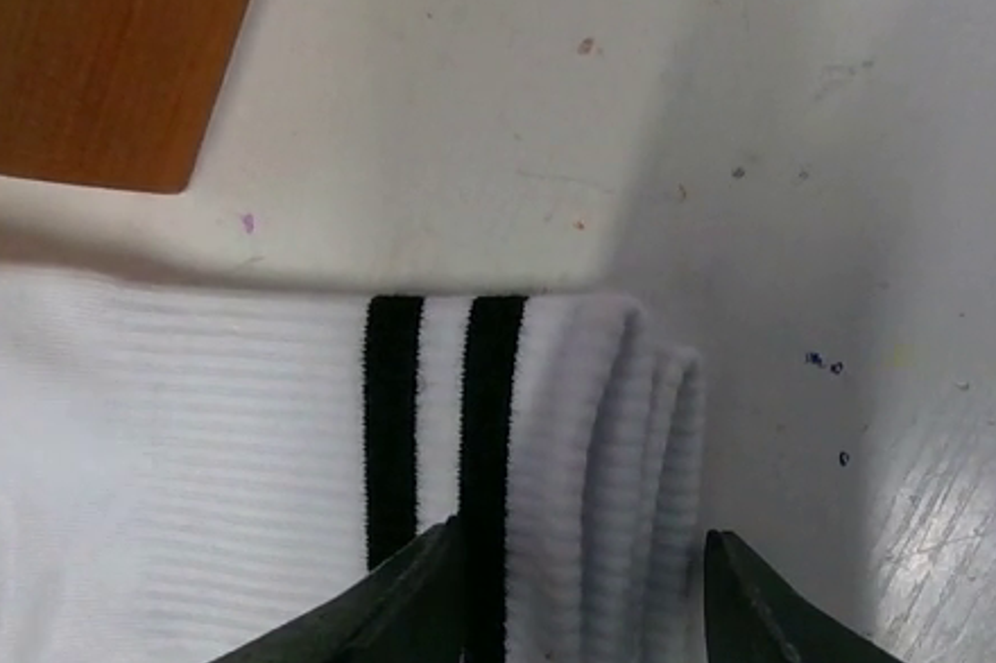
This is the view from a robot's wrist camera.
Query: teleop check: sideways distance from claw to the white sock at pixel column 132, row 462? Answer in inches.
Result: Roughly 3.3 inches left for the white sock at pixel column 132, row 462.
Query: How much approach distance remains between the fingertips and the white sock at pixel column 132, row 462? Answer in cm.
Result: 1.7 centimeters.
